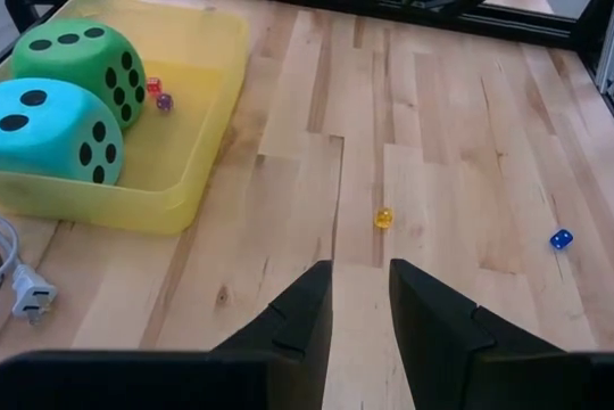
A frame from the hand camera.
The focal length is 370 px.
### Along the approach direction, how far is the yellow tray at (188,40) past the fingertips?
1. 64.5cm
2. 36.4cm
2. 36.4cm

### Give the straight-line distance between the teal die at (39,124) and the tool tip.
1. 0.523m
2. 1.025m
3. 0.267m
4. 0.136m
3. 0.267m

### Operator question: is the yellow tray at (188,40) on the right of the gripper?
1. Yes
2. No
2. No

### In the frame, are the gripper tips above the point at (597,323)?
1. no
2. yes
2. yes

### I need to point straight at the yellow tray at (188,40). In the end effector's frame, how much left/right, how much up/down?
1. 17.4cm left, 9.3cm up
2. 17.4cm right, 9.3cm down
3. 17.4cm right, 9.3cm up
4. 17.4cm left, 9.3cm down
1. 17.4cm left, 9.3cm up

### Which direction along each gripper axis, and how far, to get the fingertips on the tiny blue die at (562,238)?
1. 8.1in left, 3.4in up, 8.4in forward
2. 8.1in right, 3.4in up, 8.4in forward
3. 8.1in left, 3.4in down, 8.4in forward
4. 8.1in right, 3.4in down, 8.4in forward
4. 8.1in right, 3.4in down, 8.4in forward

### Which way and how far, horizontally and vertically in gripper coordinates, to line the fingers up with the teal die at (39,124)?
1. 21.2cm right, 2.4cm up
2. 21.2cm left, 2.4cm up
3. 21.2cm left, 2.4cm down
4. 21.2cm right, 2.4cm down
2. 21.2cm left, 2.4cm up

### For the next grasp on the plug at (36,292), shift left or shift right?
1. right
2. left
2. left

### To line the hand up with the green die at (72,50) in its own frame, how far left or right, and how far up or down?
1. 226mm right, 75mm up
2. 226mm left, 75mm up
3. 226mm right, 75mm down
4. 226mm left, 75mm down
2. 226mm left, 75mm up

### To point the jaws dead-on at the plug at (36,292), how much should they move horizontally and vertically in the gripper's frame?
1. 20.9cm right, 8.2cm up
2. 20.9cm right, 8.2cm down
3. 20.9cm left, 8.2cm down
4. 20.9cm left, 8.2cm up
3. 20.9cm left, 8.2cm down

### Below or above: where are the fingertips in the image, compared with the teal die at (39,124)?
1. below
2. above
1. below

